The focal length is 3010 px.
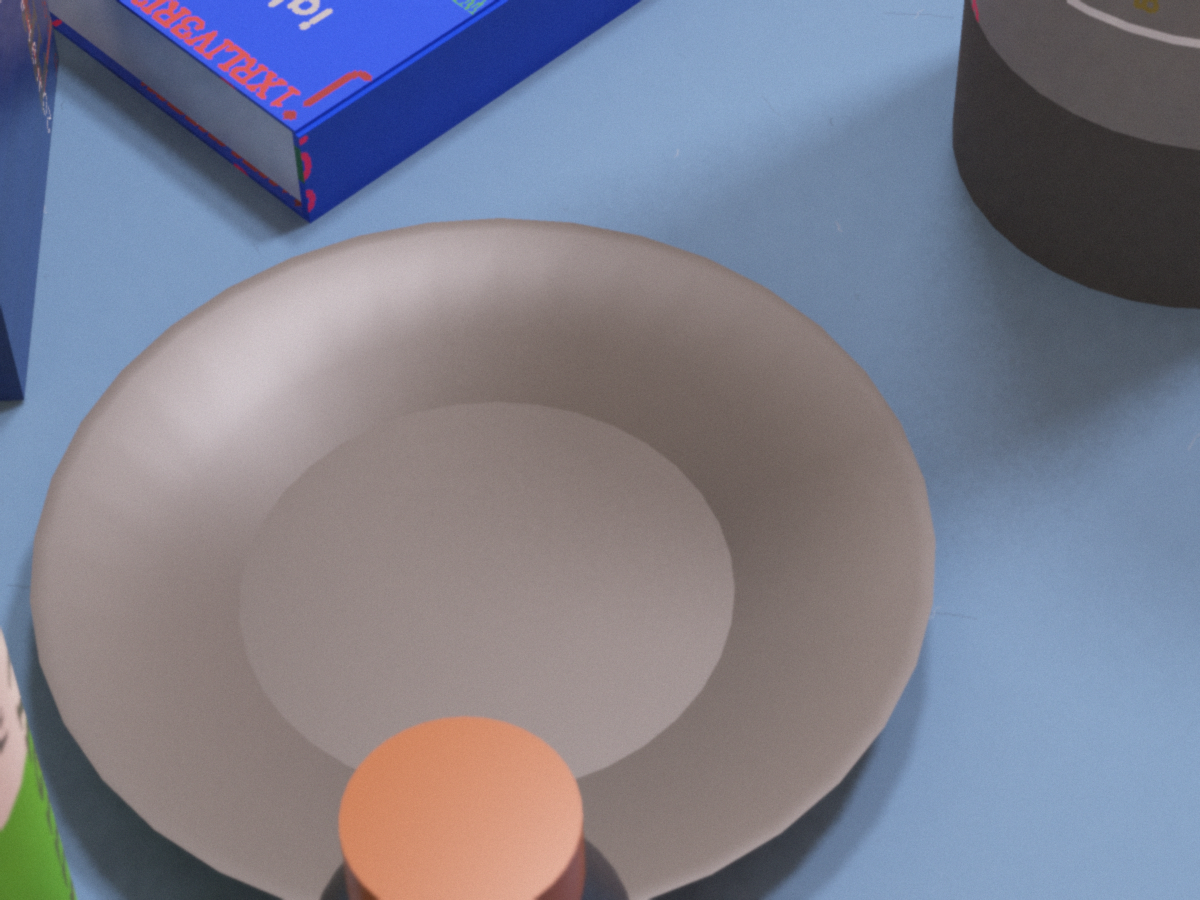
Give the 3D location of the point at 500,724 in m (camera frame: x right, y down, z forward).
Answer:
(-0.013, 0.035, 0.378)

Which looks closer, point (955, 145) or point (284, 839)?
point (284, 839)

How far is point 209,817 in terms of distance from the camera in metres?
0.464

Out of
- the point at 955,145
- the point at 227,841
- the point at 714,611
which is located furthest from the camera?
the point at 955,145

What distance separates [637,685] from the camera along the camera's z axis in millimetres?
493

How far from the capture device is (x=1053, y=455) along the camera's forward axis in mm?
529

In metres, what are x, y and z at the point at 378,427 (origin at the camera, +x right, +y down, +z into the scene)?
(-0.039, -0.004, 0.531)

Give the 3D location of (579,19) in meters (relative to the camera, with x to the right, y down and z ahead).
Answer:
(-0.004, -0.085, 0.596)

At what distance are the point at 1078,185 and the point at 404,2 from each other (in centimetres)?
13.4

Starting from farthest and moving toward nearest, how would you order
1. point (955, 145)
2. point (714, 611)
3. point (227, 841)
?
point (955, 145) → point (714, 611) → point (227, 841)

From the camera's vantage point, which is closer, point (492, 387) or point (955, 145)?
point (492, 387)

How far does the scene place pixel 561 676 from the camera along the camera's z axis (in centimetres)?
49.5

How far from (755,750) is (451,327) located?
0.349ft

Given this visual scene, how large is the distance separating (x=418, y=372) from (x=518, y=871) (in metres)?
0.183

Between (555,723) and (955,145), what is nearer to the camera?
(555,723)

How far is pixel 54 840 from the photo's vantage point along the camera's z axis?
1.293 feet

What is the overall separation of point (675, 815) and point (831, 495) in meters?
0.070

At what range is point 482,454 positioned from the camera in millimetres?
526

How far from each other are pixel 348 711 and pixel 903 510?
0.320 feet

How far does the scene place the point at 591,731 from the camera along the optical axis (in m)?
0.487

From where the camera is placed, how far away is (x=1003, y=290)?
0.555 meters

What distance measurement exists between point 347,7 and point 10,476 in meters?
0.114

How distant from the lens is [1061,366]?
542 millimetres
